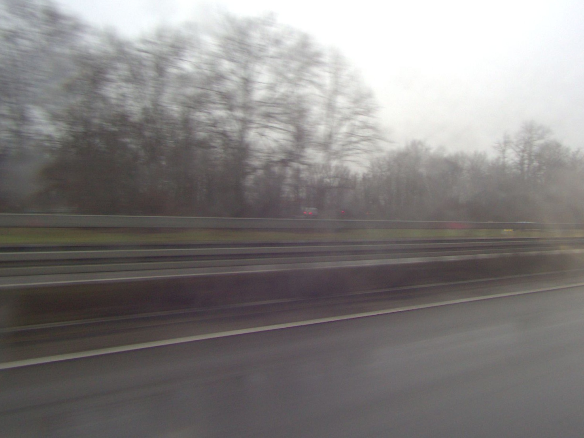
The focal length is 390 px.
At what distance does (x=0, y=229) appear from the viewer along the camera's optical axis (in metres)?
5.65

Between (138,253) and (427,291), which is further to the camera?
(427,291)

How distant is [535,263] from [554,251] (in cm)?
139

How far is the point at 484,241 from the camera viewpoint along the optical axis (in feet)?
34.1

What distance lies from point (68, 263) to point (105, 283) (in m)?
0.60

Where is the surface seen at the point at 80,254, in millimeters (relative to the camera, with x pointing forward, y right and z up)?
(5899, -3072, -494)

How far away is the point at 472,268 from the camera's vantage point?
9325 mm

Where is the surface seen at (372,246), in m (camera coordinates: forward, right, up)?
(8.38, 1.76, -0.58)

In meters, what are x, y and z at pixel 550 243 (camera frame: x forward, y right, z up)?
(11.69, 8.10, -0.73)

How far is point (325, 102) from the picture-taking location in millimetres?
1338

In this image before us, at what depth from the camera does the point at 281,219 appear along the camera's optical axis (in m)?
7.59

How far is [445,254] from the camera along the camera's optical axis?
10.8 m

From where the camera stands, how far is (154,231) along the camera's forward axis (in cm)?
664

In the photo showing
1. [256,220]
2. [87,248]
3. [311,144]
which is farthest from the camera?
[311,144]

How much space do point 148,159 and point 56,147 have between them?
7.20 m

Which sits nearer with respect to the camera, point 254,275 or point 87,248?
point 87,248

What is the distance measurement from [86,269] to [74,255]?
0.82ft

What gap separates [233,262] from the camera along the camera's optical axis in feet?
22.9

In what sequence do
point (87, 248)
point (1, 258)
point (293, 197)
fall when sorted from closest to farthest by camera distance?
1. point (1, 258)
2. point (87, 248)
3. point (293, 197)

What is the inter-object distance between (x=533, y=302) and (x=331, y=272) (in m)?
3.57

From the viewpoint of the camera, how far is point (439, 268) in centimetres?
921

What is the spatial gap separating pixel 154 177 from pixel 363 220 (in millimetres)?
30011

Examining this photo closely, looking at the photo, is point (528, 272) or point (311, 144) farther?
point (311, 144)
